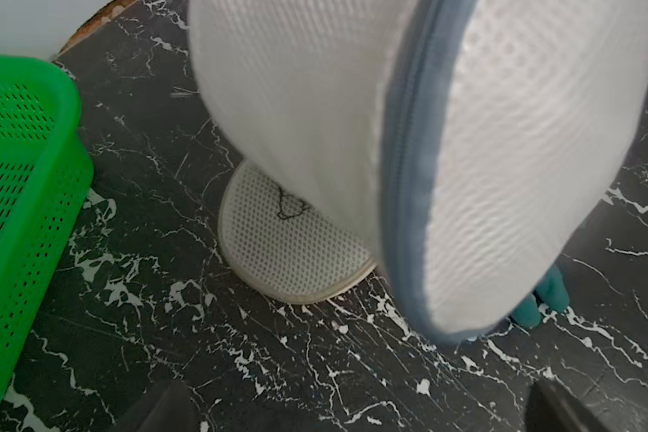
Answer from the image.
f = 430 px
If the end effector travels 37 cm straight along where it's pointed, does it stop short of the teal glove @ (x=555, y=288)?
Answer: No.
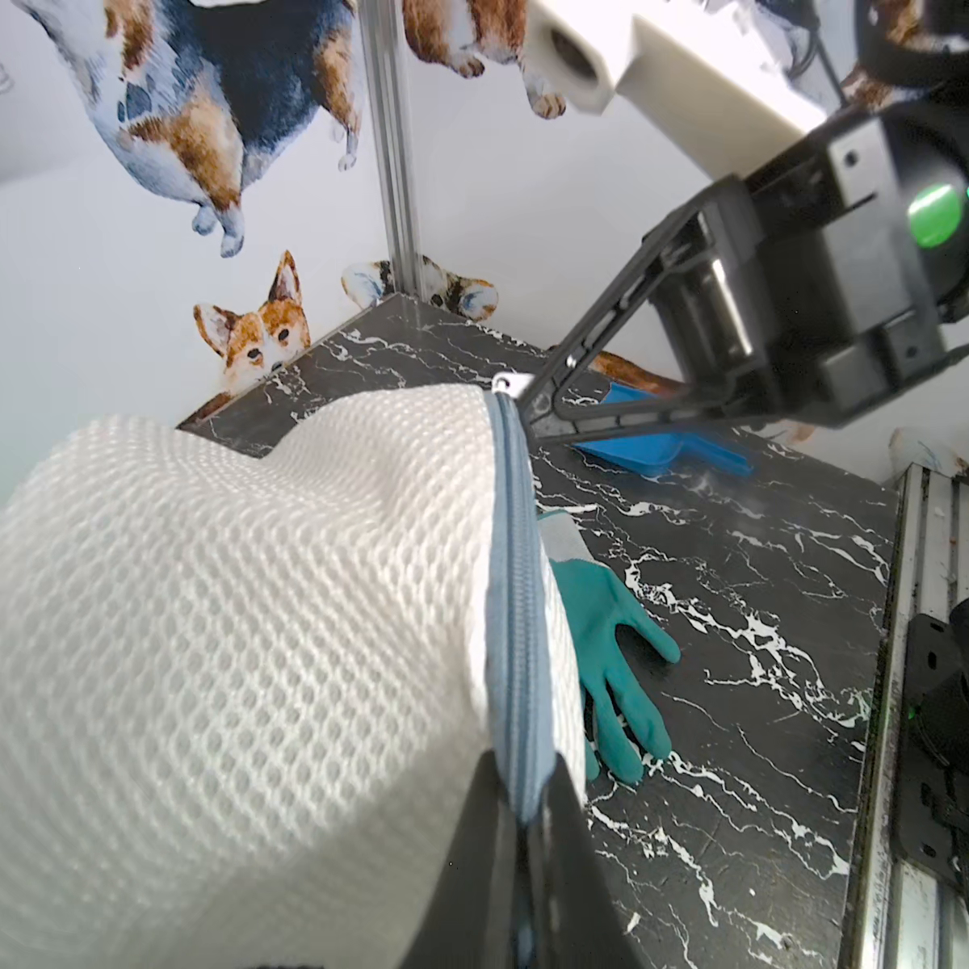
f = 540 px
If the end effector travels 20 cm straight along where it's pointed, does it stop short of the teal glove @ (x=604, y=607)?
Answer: Yes.
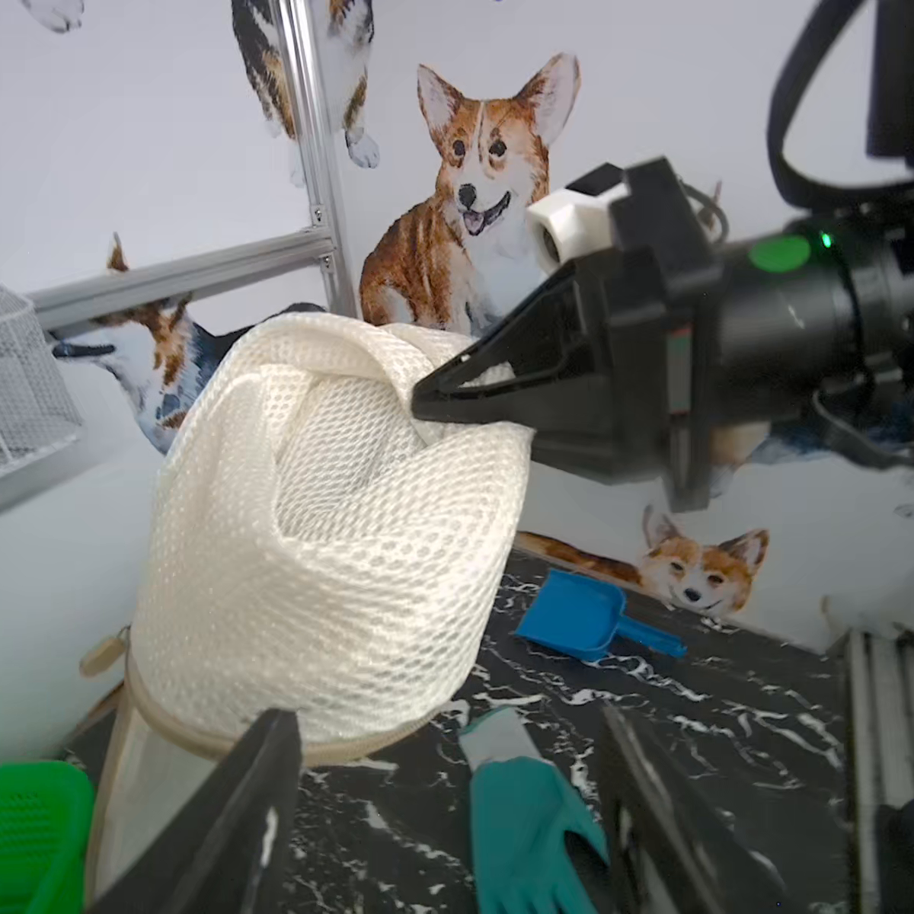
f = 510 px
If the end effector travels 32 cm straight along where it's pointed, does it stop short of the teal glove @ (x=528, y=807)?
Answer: No.
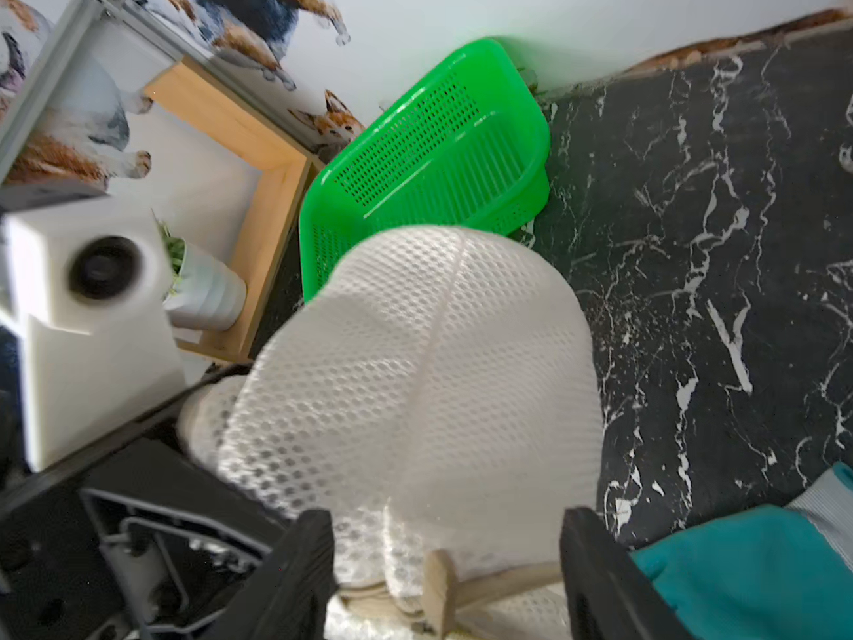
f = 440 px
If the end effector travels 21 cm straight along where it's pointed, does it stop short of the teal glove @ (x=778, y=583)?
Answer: No.
